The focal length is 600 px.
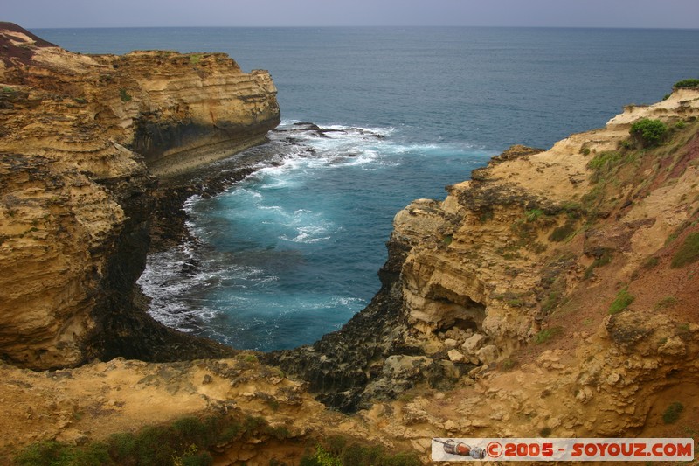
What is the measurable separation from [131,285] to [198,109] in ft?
140

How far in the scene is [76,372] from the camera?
21.7 m

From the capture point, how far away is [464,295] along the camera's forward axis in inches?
1245

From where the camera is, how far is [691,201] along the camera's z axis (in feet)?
81.5

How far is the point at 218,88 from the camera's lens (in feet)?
257

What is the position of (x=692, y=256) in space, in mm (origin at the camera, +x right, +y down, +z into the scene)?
(11757, 809, 20672)

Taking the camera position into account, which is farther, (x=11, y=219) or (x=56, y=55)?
(x=56, y=55)

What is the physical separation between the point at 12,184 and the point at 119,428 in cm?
1661

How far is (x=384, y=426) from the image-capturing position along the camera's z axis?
20.1 metres

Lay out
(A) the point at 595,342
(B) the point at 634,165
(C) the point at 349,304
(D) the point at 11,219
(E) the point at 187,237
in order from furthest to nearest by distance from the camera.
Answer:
(E) the point at 187,237, (C) the point at 349,304, (B) the point at 634,165, (D) the point at 11,219, (A) the point at 595,342

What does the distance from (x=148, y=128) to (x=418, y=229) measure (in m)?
38.7

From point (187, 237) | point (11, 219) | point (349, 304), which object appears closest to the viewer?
point (11, 219)

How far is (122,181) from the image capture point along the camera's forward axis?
1516 inches

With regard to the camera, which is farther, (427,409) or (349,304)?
(349,304)

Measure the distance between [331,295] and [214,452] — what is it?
29628 mm

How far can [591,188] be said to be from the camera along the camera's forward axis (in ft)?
103

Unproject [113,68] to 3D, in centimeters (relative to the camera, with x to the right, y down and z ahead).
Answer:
(-2587, -1798, 6600)

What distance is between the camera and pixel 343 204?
223 ft

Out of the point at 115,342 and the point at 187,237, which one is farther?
the point at 187,237

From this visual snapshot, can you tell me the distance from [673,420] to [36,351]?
25177 mm

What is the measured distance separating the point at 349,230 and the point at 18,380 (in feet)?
138

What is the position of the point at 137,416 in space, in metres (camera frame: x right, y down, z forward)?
(-6.71, 5.81, 19.11)

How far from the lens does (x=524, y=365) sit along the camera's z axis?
21.4 m
